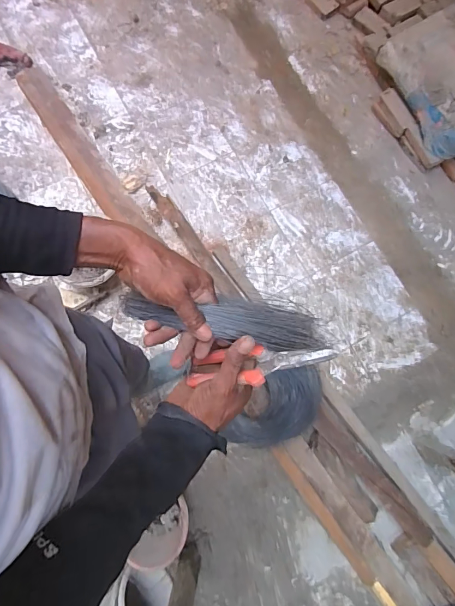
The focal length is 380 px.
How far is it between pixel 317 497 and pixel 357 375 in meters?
0.412

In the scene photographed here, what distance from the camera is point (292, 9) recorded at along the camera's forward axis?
150.9cm

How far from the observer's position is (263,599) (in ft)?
4.174

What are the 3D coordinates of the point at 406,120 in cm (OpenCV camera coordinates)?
(70.1, -72.3, 138.0)

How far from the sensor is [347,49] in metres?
1.462

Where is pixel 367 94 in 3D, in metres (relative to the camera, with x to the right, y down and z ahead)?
(0.580, -0.868, 1.450)

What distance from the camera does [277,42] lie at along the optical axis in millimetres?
1507

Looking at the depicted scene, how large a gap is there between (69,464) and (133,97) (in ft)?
4.886

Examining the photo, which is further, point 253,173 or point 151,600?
point 253,173

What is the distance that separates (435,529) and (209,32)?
2.031 m

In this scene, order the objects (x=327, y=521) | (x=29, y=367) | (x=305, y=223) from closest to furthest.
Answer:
(x=29, y=367) < (x=327, y=521) < (x=305, y=223)

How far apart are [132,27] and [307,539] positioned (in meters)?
2.075

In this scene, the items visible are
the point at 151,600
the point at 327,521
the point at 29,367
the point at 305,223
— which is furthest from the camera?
the point at 305,223

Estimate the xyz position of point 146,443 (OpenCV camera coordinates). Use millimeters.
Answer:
(-83, 142, 427)

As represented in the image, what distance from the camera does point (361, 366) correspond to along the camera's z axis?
1357mm

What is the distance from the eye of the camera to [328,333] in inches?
54.78

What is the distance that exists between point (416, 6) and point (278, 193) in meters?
0.972

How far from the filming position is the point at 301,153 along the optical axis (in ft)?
4.762

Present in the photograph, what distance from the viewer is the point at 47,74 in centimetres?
150.5

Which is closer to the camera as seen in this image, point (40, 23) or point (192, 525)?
point (192, 525)

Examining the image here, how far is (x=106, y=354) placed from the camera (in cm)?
63.5

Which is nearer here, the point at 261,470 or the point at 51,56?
the point at 261,470

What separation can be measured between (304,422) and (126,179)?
1.075 m
